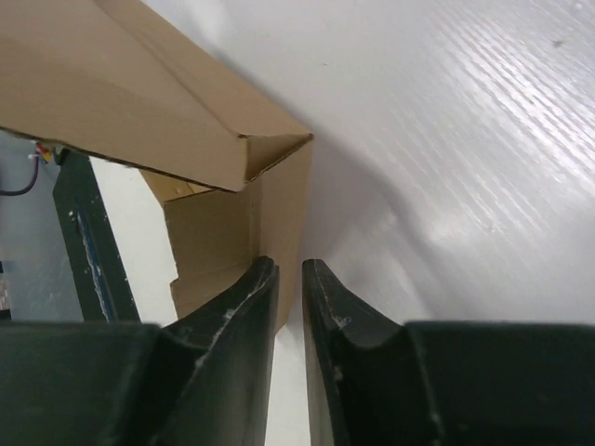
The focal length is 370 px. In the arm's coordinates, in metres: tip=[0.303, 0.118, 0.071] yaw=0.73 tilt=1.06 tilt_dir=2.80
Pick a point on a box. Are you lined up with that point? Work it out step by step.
Box: at (209, 121)
Going straight down, the gripper lands at: (367, 254)
Error right in the picture ≈ 0.010 m, ignoring height (the point only appears left of the landing spot because of the viewpoint)
Error up in the picture ≈ 0.047 m
Picture right, in the arm's axes = (cos(yaw), sin(yaw)) = (cos(0.73), sin(0.73)) = (0.745, 0.667)
Picture up, in the arm's axes = (-sin(yaw), cos(yaw)) = (-0.667, 0.745)
Move = error right × picture right + error up × picture up = 0.010 × (0.745, 0.667) + 0.047 × (-0.667, 0.745) = (-0.024, 0.042) m
New position = tip + move = (0.303, 0.118) + (-0.024, 0.042) = (0.279, 0.160) m
Distance to move = √((-0.024)² + 0.042²) = 0.048 m
Lined up (within 0.02 m)? 0.048 ≥ 0.02, so no
